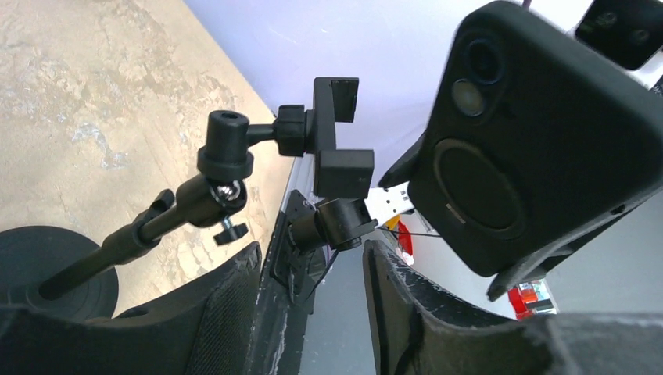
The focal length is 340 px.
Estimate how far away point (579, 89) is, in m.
0.092
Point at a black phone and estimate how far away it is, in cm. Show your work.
Position in the image: (539, 163)
Edges: (435, 102), (621, 214)
Size in the image = sqrt((621 - 435)^2 + (214 - 102)^2) = 217 px
Real size ≈ 7.6 cm
Distance from the camera = focal length * real size / size in the image = 340 * 7.6 / 217 = 11.9 cm
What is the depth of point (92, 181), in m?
0.335
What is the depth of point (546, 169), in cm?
11.5
